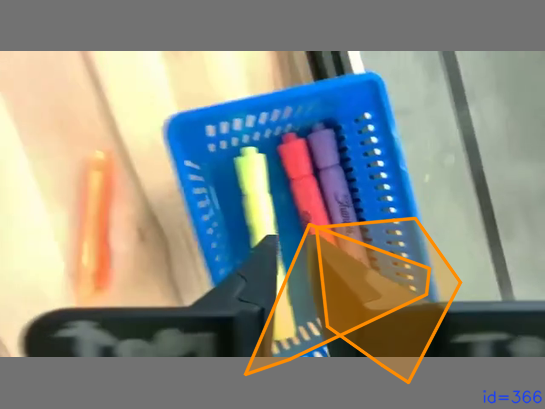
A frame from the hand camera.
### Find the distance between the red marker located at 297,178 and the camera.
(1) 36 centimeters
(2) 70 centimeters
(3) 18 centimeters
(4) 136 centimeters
3

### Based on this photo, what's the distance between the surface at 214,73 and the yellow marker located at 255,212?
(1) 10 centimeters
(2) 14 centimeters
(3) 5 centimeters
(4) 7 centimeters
1

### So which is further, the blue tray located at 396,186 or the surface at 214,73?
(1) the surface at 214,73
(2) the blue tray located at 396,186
1

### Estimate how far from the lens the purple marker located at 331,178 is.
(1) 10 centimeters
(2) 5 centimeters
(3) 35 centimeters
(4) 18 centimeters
4

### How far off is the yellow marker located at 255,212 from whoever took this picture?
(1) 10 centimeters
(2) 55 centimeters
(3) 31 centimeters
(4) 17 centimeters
4

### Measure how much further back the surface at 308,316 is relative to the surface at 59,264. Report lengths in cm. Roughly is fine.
3 centimeters

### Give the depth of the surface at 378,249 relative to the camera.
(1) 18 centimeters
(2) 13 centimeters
1

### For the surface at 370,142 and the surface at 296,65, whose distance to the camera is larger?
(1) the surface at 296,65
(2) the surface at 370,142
1

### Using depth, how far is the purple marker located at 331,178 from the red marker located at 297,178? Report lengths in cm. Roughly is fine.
2 centimeters

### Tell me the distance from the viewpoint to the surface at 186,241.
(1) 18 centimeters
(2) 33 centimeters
1

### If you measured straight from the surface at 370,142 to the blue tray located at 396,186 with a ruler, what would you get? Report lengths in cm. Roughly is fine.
3 centimeters

